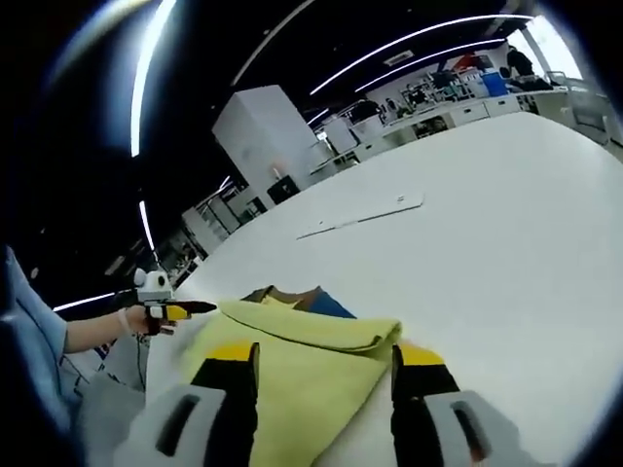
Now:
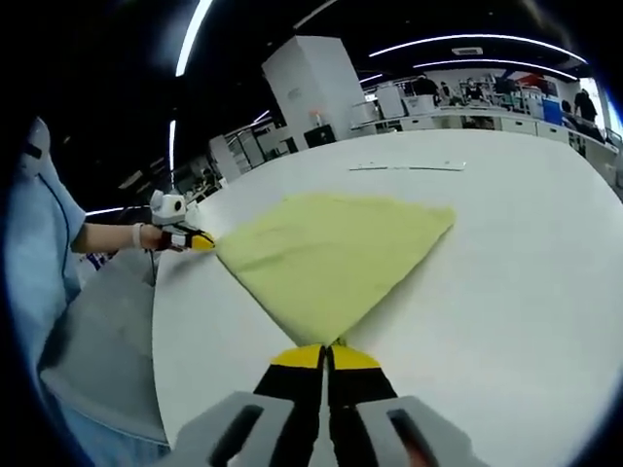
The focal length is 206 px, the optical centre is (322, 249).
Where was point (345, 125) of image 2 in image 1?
[303, 172]
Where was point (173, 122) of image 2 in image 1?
[142, 203]
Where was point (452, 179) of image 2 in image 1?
[407, 227]
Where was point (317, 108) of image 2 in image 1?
[273, 161]
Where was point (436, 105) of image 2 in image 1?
[384, 123]
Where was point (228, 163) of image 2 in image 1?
[205, 234]
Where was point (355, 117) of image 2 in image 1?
[311, 160]
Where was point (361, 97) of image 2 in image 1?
[313, 138]
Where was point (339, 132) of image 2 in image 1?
[299, 181]
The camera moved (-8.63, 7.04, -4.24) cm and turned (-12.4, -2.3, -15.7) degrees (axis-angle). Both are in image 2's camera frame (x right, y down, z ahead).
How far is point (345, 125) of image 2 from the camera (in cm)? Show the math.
Same point in image 1: (303, 172)
Lens distortion: too large to triangulate
Estimated depth ≈ 250.5 cm
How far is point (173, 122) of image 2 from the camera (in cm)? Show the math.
Same point in image 1: (142, 203)
Lens distortion: too large to triangulate
Estimated depth ≈ 281.6 cm
